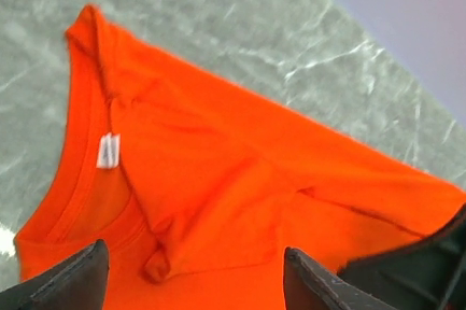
Compute the distance along the gripper's forward axis from the finger tips to the t-shirt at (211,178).
=> 0.184 meters
left shift needed to align gripper with the white label at (109,149)?
=> Yes
The t-shirt sideways from the fingers: how far?
=> Right by 0.003 meters
